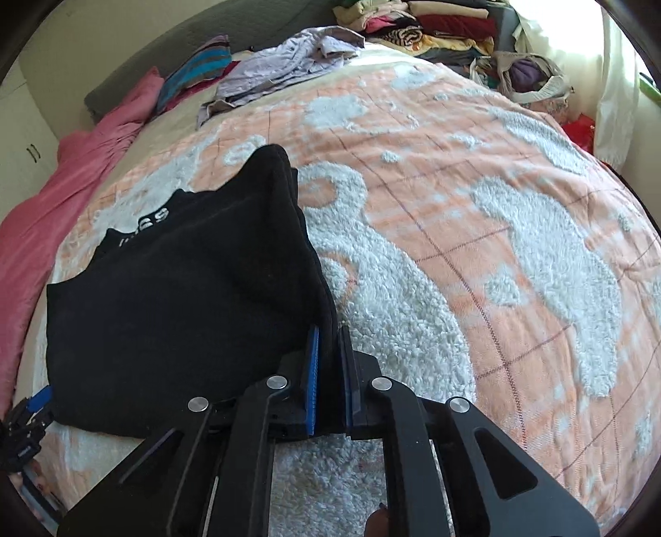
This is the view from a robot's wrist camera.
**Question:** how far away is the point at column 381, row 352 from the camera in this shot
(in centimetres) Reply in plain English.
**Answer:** Maybe 11.6cm.

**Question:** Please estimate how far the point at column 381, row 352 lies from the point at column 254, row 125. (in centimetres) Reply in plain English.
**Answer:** Roughly 38.3cm.

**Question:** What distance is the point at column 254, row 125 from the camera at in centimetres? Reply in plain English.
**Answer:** It's about 34.6cm away.

